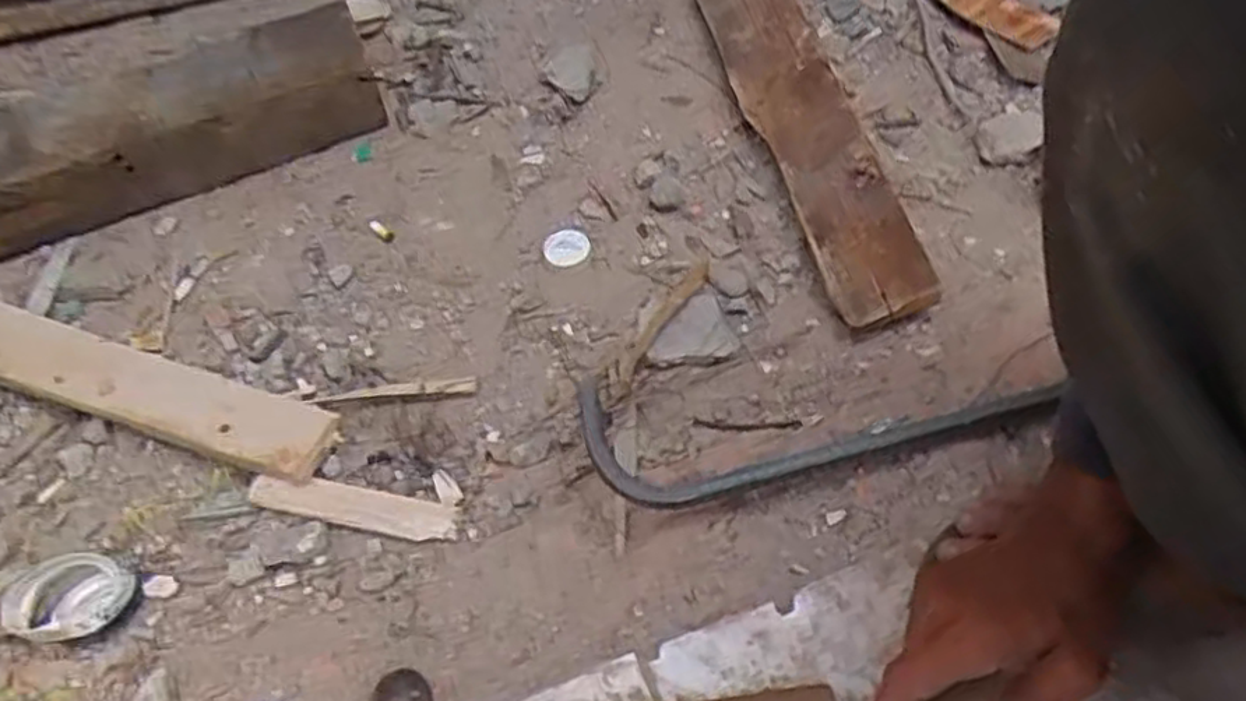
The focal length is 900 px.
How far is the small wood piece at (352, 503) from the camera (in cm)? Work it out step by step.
Edge pixels: (251, 486), (457, 528)
Actual span ≈ 14.6 cm
Span in pixels = sqrt((457 - 251)^2 + (528 - 486)^2) = 210 px
Distance = focal length * actual span / span in pixels = 900 * 14.6 / 210 = 62.6 cm
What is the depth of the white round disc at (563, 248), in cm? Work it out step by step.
Edge pixels: (541, 248), (592, 248)
Actual span ≈ 4.3 cm
Span in pixels = 592 - 541 = 51 px
Distance = focal length * actual span / span in pixels = 900 * 4.3 / 51 = 75.9 cm
